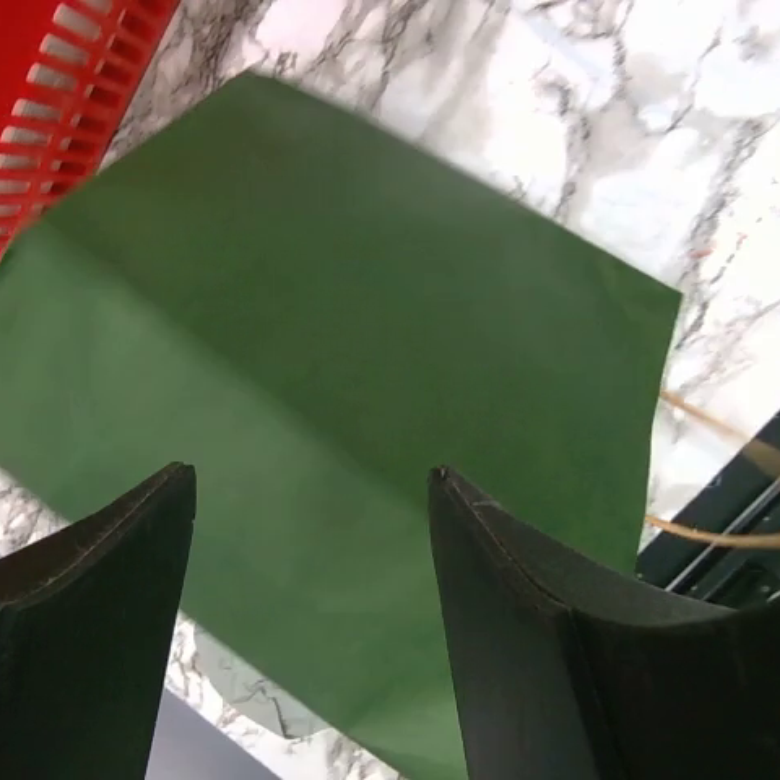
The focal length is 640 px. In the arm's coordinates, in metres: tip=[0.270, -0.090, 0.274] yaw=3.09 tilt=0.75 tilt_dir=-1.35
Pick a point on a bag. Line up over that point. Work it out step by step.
Bag: at (333, 358)
Where the gripper would land: (380, 410)
Offset right in the image ≈ -0.020 m
Offset up in the image ≈ 0.018 m
Image right, in the arm's axes = (cos(yaw), sin(yaw)) = (cos(3.09), sin(3.09)) = (-0.999, 0.052)
Image up, in the arm's axes = (-sin(yaw), cos(yaw)) = (-0.052, -0.999)
Move = offset right · image right + offset up · image up = -0.020 · (-0.999, 0.052) + 0.018 · (-0.052, -0.999) = (0.019, -0.019) m
New position = tip + move = (0.270, -0.090) + (0.019, -0.019) = (0.289, -0.109) m
Length of the move = √(0.019² + (-0.019)²) = 0.027 m
Already lined up (within 0.02 m)? 0.027 ≥ 0.02, so no
